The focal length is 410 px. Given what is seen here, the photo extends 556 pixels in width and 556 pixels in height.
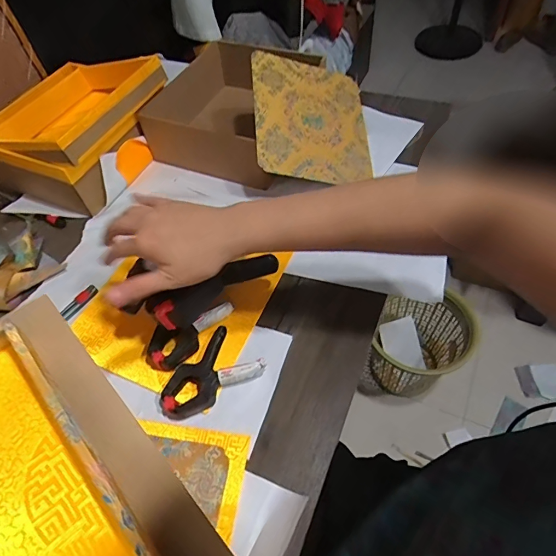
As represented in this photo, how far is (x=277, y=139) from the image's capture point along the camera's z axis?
59.7 cm

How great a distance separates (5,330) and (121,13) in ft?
4.283

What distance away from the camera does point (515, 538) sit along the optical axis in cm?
21.3

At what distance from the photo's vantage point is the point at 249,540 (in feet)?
1.238

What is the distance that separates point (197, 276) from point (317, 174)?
0.292m

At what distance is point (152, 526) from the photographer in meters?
0.226

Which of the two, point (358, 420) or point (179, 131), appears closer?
point (179, 131)

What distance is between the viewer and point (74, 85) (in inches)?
30.20

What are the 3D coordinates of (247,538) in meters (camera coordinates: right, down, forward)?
(-0.028, 0.239, 0.378)

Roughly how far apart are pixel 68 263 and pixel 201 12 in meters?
0.816

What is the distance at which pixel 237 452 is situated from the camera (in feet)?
1.404

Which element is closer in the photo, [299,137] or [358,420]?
[299,137]

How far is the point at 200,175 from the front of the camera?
0.697 metres

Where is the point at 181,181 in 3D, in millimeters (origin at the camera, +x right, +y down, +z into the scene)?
(-161, -162, 693)

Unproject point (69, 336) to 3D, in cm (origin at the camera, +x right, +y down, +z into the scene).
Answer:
(-13.0, 3.7, 25.8)

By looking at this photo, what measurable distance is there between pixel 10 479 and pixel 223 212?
0.251 m

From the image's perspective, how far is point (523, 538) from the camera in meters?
0.210

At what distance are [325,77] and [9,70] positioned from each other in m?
0.543

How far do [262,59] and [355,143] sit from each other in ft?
0.644

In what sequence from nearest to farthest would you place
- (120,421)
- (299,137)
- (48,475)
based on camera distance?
(48,475) < (120,421) < (299,137)

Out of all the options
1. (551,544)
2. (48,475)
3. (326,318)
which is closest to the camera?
(551,544)

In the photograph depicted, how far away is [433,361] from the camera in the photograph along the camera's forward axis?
122.0 centimetres

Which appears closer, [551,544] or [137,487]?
[551,544]
